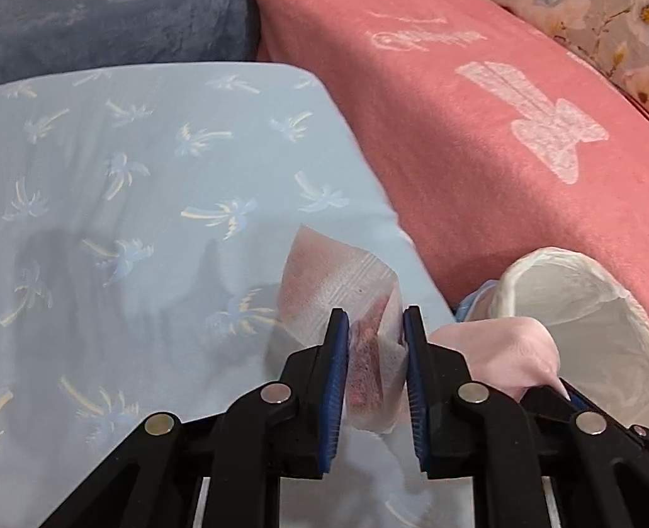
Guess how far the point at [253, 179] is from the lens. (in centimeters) From the viewpoint of this photo, the point at [253, 179] is 31.5 centimeters away.
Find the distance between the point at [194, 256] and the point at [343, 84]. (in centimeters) Taking depth into account, the point at [194, 256] and the point at [343, 84] are 35.3 centimeters apart.
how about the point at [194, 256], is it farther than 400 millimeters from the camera No
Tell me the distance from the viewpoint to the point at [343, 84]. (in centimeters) From the viewpoint of this photo, the point at [343, 84] is 49.3 centimeters away.
